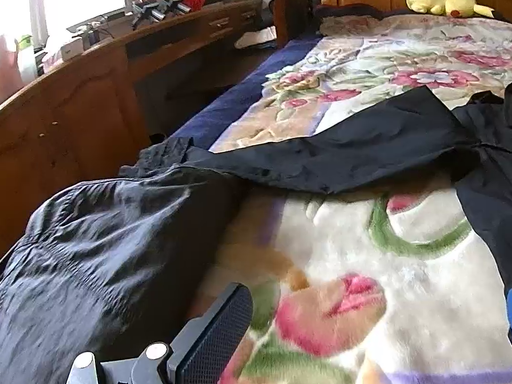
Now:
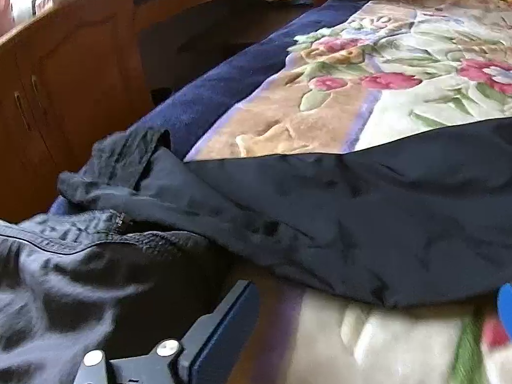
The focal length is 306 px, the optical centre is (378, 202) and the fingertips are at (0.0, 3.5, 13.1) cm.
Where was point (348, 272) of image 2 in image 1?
[308, 184]
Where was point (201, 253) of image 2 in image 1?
[230, 179]
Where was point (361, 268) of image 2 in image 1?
[315, 182]
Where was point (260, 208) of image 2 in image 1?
[258, 166]
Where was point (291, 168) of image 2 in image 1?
[274, 147]
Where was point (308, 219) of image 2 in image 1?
[286, 167]
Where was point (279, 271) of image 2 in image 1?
[271, 184]
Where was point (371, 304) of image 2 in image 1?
[321, 195]
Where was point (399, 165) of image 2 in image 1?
[338, 136]
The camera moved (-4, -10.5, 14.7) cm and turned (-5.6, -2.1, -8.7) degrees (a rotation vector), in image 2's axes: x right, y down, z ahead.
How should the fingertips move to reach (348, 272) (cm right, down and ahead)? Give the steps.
Same point in image 1: (308, 184)
Lens distortion: small
Without the rotation = (308, 184) rotated by (5.6, 2.1, 8.7) degrees = (325, 144)
Disparity in y = 144 − 272 = -128 px
Pixels from centre = 144 − 202 = -58 px
Depth = (focal length × move down − pixels from centre × move ahead) / disparity = (306 × (-10.5) − (-58) × 14.7) / (-128) = (-3213 − (-852.6)) / (-128) = -2360.4 / (-128) = 18.4 cm
Right of the camera = (x − centre x) × depth / focal length = (348 − 378) × 18.4 / 306 = -1.8 cm
Down from the camera = (y − centre y) × depth / focal length = (272 − 202) × 18.4 / 306 = 4.2 cm
Offset = (right, down, depth) − fingertips = (-1.8, 4.2, 18.4) − (0.0, 3.5, 13.1) = (-1.8, 0.7, 5.3) cm
Between the fingers? no
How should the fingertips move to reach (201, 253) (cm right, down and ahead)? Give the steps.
Same point in image 1: (230, 179)
Lens distortion: too large to triangulate
Estimated depth ≈ 14.8 cm
Right of the camera ≈ -9.8 cm
Down from the camera ≈ 2.8 cm
Offset = (right, down, depth) − fingertips = (-9.8, 2.8, 14.8) − (0.0, 3.5, 13.1) = (-9.8, -0.7, 1.7) cm
Between the fingers? no
